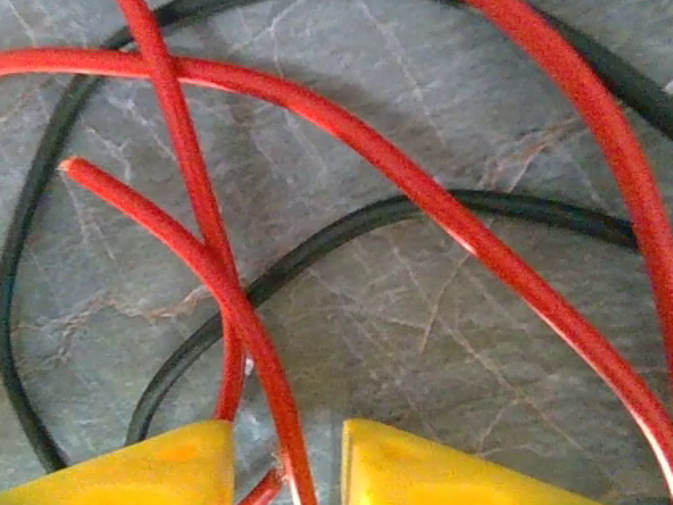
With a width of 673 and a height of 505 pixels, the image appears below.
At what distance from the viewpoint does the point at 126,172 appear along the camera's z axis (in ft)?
0.300

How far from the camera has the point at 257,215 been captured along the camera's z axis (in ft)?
0.287

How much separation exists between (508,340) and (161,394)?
56mm

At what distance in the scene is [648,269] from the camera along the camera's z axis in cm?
7.2

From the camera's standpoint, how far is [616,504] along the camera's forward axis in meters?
0.088

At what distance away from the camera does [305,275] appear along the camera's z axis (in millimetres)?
89

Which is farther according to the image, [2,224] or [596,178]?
[2,224]

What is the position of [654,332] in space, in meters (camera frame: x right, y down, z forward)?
(0.038, 0.009, 0.078)

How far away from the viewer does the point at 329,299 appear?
3.52 inches

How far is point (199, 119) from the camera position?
8.4cm

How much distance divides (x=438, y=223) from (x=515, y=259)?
0.036 ft

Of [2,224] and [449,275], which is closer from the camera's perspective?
[449,275]

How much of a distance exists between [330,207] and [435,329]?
0.072 feet

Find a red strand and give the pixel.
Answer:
[159,223]

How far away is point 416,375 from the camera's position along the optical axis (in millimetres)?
90

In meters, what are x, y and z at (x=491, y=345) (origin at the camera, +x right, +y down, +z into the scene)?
(0.020, 0.012, 0.085)

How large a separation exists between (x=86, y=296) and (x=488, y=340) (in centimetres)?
6.5
